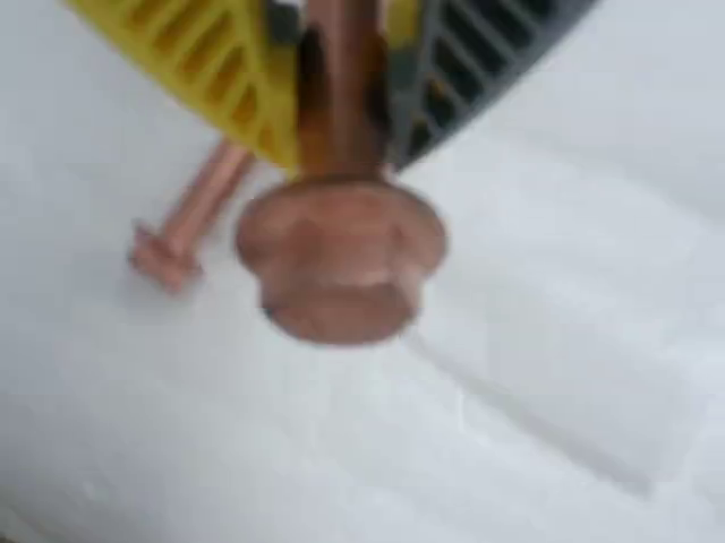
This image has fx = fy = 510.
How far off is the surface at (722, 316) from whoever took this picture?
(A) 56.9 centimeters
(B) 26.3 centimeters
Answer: B
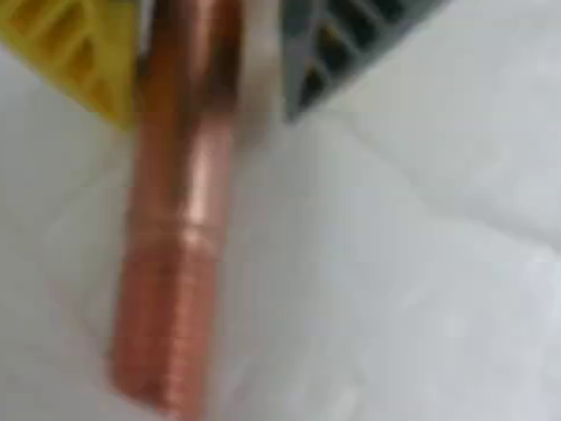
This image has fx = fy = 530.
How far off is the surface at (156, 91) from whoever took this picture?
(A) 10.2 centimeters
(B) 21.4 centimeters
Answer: A
